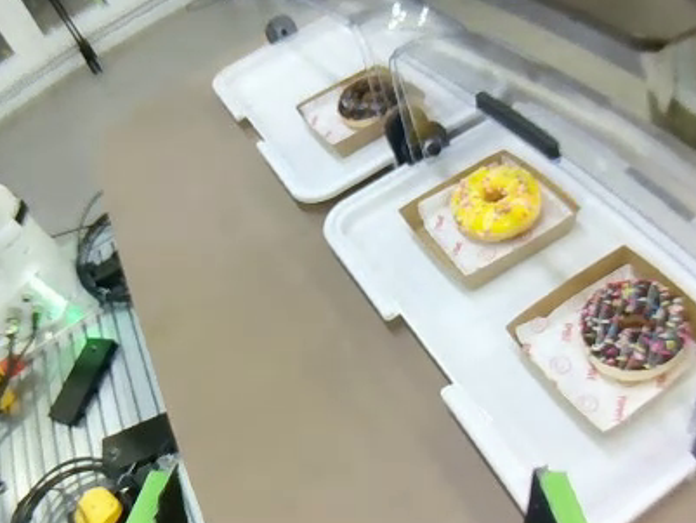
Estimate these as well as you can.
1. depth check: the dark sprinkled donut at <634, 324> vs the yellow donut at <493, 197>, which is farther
the yellow donut
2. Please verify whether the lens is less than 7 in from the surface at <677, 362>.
no
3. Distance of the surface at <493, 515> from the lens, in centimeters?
approximately 45.5 cm
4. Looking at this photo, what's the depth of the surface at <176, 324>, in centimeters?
approximately 71.0 cm
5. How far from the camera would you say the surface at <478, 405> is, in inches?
approximately 20.2 in
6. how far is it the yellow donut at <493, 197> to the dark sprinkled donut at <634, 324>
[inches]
approximately 8.4 in
